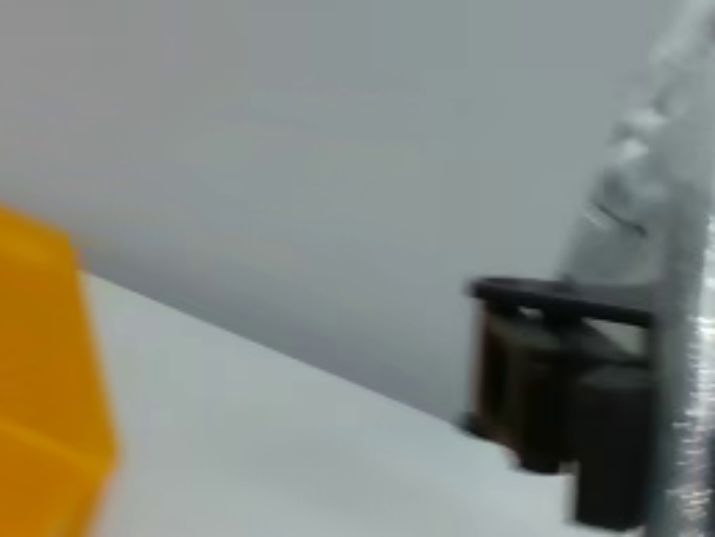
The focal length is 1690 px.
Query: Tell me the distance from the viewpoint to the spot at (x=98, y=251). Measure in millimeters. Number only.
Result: 834
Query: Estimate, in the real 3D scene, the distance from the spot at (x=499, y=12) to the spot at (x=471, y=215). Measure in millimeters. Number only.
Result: 98
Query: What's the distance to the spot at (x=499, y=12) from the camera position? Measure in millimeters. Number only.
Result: 779
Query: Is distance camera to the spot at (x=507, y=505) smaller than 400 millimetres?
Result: No
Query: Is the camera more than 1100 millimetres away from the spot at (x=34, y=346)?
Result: No
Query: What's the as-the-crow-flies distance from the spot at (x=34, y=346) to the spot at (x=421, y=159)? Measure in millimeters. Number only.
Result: 341
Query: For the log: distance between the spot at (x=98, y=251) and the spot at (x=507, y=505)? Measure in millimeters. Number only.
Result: 243
